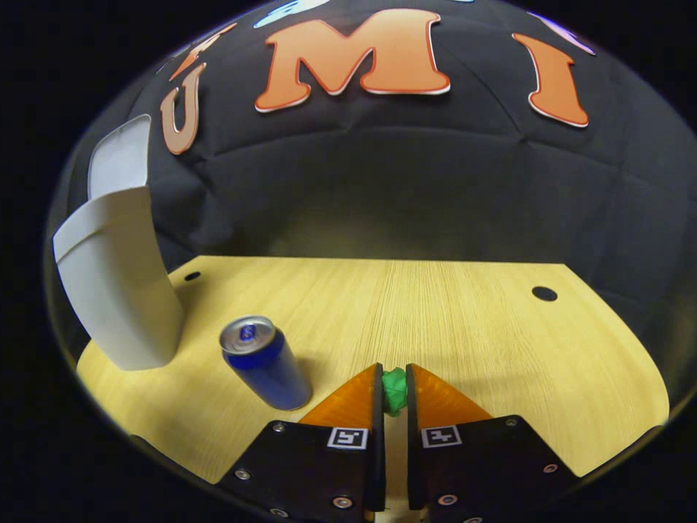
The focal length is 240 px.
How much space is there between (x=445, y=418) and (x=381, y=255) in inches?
16.59

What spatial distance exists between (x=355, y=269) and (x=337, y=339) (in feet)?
0.66

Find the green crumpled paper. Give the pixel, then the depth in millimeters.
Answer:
(395, 390), 111 millimeters

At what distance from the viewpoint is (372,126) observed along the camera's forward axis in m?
0.32

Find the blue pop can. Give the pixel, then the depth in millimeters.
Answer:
[265,361], 149 millimeters

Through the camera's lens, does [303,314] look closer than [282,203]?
Yes

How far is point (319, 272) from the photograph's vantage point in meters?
0.47

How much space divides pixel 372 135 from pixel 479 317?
366 millimetres

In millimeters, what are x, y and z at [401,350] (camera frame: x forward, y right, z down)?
(256, 61, 123)

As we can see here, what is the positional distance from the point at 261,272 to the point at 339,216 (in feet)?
0.73

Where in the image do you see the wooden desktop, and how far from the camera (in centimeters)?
[472,319], 28.4 centimeters

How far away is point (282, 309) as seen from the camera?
36.0cm

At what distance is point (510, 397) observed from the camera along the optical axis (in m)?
0.15

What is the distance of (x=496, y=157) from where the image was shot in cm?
28.9

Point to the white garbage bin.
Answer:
(117, 290)

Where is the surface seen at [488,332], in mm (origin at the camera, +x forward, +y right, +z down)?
(253, 183, 108)

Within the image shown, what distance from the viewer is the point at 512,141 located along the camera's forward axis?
26.0cm

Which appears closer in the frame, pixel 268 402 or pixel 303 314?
pixel 268 402

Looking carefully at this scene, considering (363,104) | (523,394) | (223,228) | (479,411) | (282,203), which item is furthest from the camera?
(223,228)

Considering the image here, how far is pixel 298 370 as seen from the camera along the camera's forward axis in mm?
188

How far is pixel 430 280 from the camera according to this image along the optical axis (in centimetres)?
39.4
